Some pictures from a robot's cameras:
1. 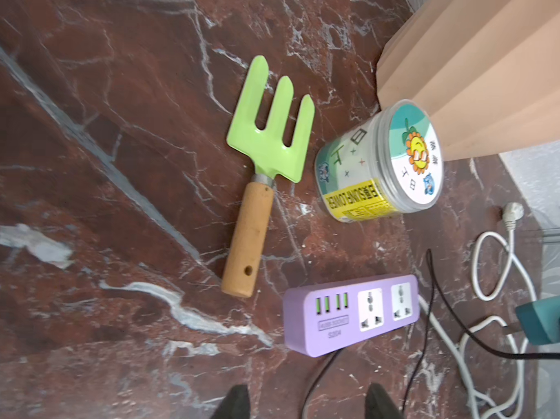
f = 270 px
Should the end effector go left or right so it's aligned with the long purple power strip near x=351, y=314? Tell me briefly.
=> Right, I think.
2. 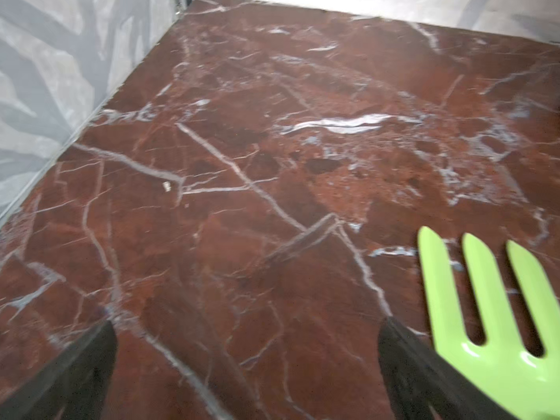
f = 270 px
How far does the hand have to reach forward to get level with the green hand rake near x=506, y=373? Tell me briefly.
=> Around 14 mm forward.
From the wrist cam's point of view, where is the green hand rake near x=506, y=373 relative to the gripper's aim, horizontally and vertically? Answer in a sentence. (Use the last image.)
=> Shift it 130 mm to the right and 50 mm down.
